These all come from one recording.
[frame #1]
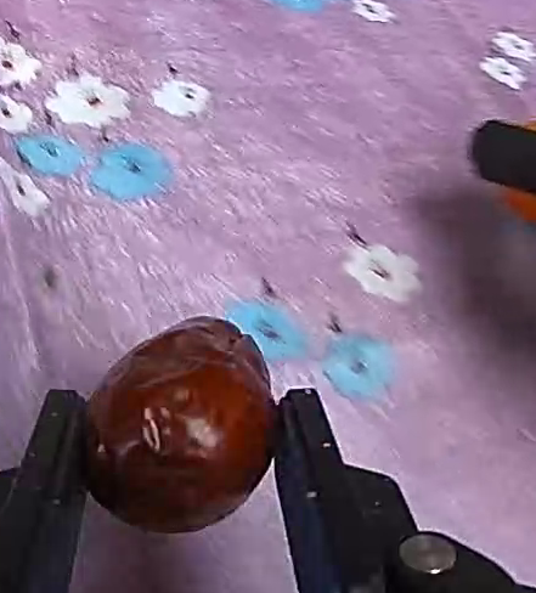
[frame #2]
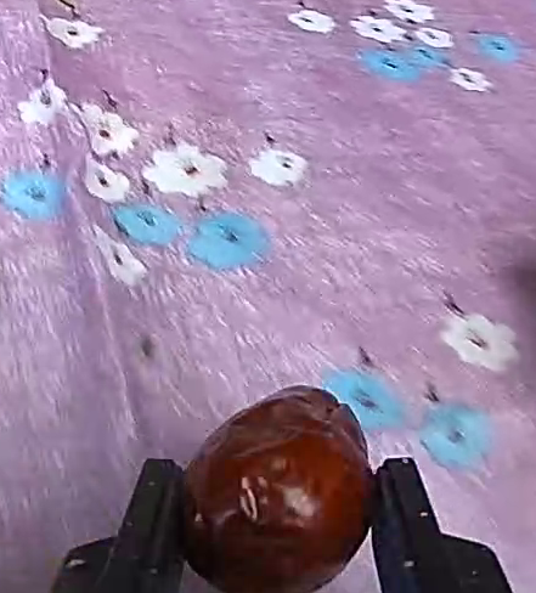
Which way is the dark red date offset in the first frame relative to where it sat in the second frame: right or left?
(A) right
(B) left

B

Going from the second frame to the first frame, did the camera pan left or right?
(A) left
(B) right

B

